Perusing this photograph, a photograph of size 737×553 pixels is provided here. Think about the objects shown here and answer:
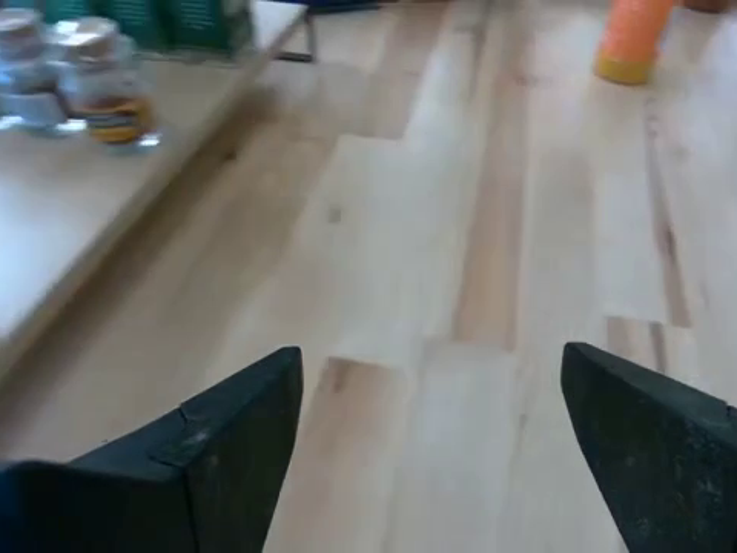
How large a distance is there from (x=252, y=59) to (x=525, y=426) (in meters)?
0.295

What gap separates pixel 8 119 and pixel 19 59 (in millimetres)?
56

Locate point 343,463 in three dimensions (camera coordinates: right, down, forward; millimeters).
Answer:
(-11, 78, 208)

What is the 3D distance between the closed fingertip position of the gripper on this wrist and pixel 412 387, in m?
0.124

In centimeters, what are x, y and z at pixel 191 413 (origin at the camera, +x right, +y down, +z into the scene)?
(-2.6, 2.0, 7.2)

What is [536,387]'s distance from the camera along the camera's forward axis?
22.7 cm

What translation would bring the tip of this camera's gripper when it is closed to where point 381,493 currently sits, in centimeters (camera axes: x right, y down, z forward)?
(-0.8, 6.7, 9.0)

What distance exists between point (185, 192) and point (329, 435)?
193 millimetres

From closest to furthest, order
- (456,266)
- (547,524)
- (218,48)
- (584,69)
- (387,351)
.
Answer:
(547,524) → (387,351) → (456,266) → (218,48) → (584,69)

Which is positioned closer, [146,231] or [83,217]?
[83,217]

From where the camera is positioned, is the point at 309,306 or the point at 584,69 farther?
the point at 584,69

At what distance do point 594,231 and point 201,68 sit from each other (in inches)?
10.88

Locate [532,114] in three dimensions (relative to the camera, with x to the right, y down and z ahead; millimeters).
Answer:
(124, -123, 375)

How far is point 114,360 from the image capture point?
24.4 centimetres

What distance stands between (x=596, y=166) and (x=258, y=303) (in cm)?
23.9

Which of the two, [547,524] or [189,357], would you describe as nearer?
[547,524]

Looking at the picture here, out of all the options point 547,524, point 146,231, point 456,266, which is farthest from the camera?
point 146,231

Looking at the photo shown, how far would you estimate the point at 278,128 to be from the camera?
1.215 ft

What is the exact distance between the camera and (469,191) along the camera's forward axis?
0.319 meters

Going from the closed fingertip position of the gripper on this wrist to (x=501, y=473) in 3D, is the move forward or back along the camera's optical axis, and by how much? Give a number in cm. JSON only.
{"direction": "forward", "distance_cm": 9.3}

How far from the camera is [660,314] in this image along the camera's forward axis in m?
0.252

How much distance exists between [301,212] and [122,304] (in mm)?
114

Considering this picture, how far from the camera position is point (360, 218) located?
0.998 feet

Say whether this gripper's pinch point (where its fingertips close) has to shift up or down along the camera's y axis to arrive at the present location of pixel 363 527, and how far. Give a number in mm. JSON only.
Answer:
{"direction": "down", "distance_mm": 77}

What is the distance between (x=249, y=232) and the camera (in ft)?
0.983

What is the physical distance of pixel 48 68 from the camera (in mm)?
265

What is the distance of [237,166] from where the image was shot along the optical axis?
1.122 feet
